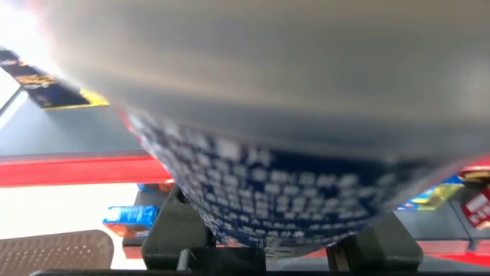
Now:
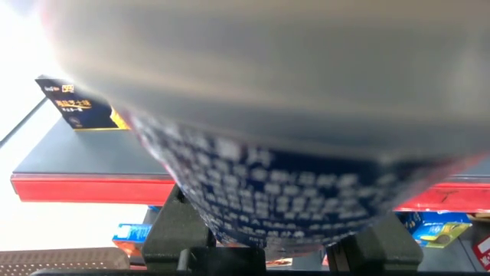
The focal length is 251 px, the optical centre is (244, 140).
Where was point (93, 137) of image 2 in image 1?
[65, 116]
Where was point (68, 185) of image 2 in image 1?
[41, 169]
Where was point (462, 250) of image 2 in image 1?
[451, 210]
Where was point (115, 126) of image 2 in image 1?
[88, 102]
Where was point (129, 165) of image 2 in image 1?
[105, 143]
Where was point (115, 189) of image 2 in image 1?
[93, 170]
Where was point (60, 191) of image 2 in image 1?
[33, 175]
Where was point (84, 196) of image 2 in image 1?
[60, 179]
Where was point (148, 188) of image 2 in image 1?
[128, 167]
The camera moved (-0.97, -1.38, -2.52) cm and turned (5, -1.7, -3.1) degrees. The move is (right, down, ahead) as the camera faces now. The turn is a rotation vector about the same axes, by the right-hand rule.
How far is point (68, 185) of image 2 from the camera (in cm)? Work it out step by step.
Match in image 1: (41, 169)
Lens distortion: small
With the camera's turn undone = (41, 169) rotated by (-5, 1.7, 3.1) degrees = (49, 180)
Parallax in x = 49 − 68 = -19 px
Pixels from centre = 49 − 244 = -195 px
Depth = (focal length × move right − pixels from centre × move ahead) ÷ parallax = (251 × (-0.97) − (-195) × (-2.52)) ÷ (-19) = (-243.47 − 491.4) ÷ (-19) = -734.87 ÷ (-19) = 38.7 cm
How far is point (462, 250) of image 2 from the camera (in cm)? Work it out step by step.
Match in image 1: (451, 210)
Lens distortion: small
With the camera's turn undone = (451, 210) rotated by (-5, 1.7, 3.1) degrees = (466, 249)
Parallax in x = 466 − 462 = 4 px, too small to triangulate
Estimated depth ≈ 65.4 cm
